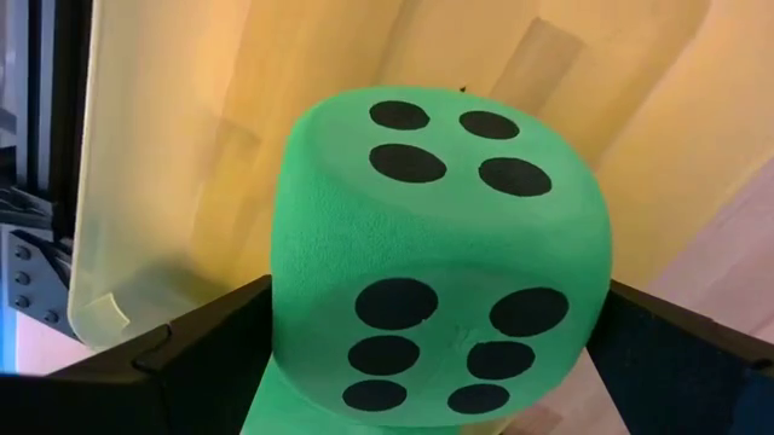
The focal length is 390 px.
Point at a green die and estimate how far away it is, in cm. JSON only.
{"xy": [442, 260], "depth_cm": 7.5}
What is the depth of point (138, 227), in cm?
21.7
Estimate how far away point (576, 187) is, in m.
0.089
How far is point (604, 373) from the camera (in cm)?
9.3
